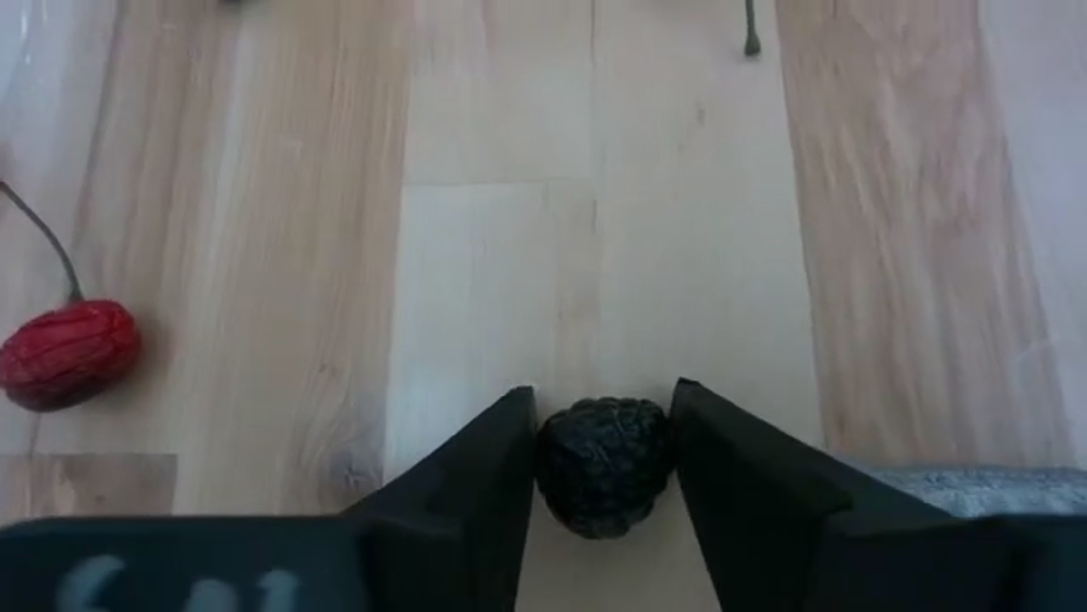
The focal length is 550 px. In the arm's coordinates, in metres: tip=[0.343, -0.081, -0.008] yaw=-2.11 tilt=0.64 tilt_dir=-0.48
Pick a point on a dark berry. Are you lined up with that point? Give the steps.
Dark berry: at (602, 466)
Going straight down, the gripper lands at: (600, 407)
Offset right in the picture ≈ -0.001 m
Offset up in the picture ≈ -0.012 m
Picture right, in the arm's axes = (cos(yaw), sin(yaw)) = (cos(-2.11), sin(-2.11)) = (-0.513, -0.858)
Picture up, in the arm's axes = (-sin(yaw), cos(yaw)) = (0.858, -0.513)
Move = offset right × picture right + offset up × picture up = -0.001 × (-0.513, -0.858) + (-0.012) × (0.858, -0.513) = (-0.010, 0.007) m
New position = tip + move = (0.343, -0.081) + (-0.010, 0.007) = (0.333, -0.074) m
Length of the move = √((-0.010)² + 0.007²) = 0.012 m
Lined up (within 0.02 m)? 0.012 < 0.02, so yes
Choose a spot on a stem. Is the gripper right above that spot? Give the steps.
Stem: at (72, 281)
Going straight down, the gripper lands at: (600, 407)
Offset right in the picture ≈ -0.120 m
Offset up in the picture ≈ 0.029 m
Picture right, in the arm's axes = (cos(yaw), sin(yaw)) = (cos(-2.11), sin(-2.11)) = (-0.513, -0.858)
Picture up, in the arm's axes = (-sin(yaw), cos(yaw)) = (0.858, -0.513)
Move = offset right × picture right + offset up × picture up = -0.120 × (-0.513, -0.858) + 0.029 × (0.858, -0.513) = (0.086, 0.088) m
New position = tip + move = (0.343, -0.081) + (0.086, 0.088) = (0.429, 0.007) m
Length of the move = √(0.086² + 0.088²) = 0.123 m
Lined up (within 0.02 m)? 0.123 ≥ 0.02, so no
